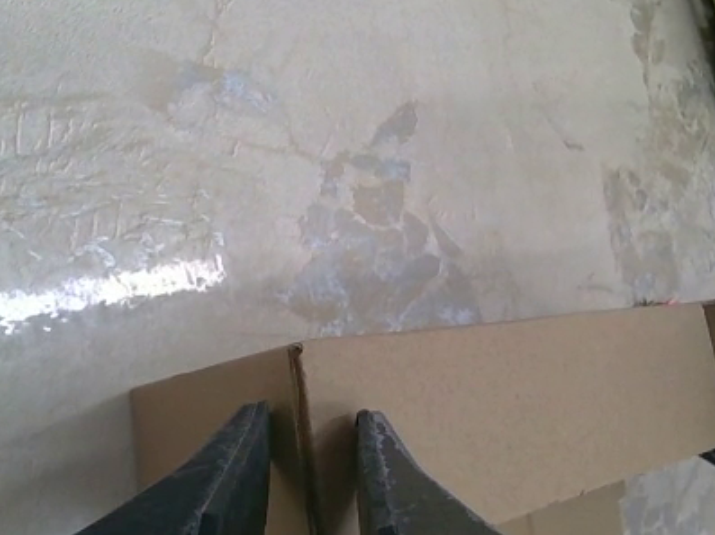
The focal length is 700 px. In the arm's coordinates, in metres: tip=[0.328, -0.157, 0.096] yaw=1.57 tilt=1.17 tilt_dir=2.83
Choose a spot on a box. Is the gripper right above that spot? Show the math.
Box: pixel (519, 408)
Spot straight below the gripper: (311, 422)
Error right in the picture ≈ 0.062 m
Error up in the picture ≈ 0.006 m
Picture right, in the arm's axes = (cos(yaw), sin(yaw)) = (cos(1.57), sin(1.57)) = (0.001, 1.000)
Picture up, in the arm's axes = (-sin(yaw), cos(yaw)) = (-1.000, 0.001)
Move = error right × picture right + error up × picture up = 0.062 × (0.001, 1.000) + 0.006 × (-1.000, 0.001) = (-0.006, 0.062) m
Target = tip + move = (0.328, -0.157) + (-0.006, 0.062) = (0.322, -0.095) m
Length of the move = √((-0.006)² + 0.062²) = 0.062 m
Lined up (within 0.02 m)? 0.062 ≥ 0.02, so no
